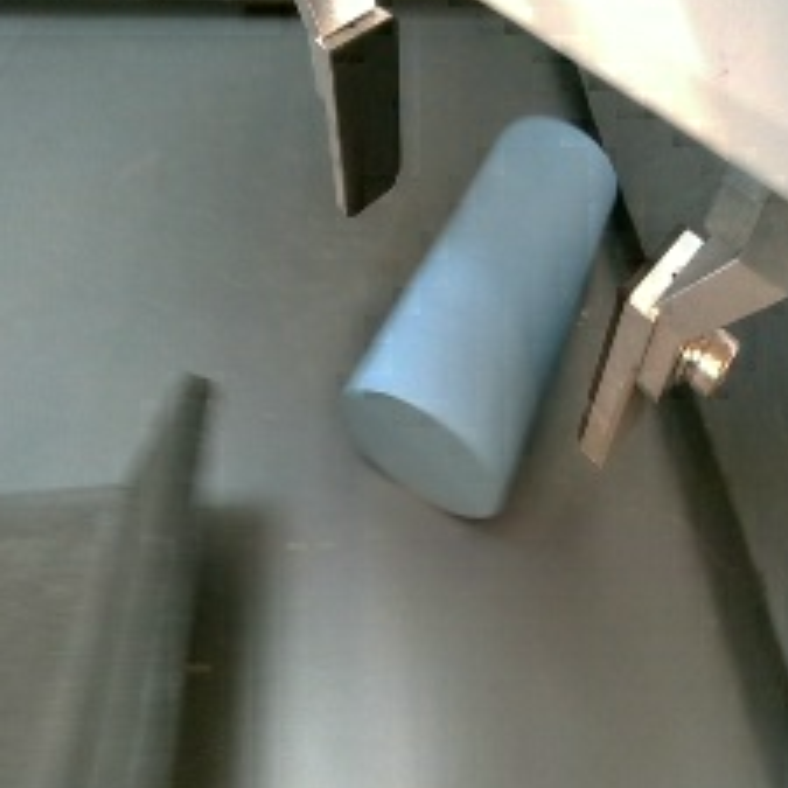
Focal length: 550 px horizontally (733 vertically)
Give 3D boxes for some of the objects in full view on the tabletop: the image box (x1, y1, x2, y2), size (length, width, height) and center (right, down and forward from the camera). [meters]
- blue cylinder: [343, 116, 616, 518]; [0.096, 0.041, 0.029]; [0.031, -0.020, 0.156] m

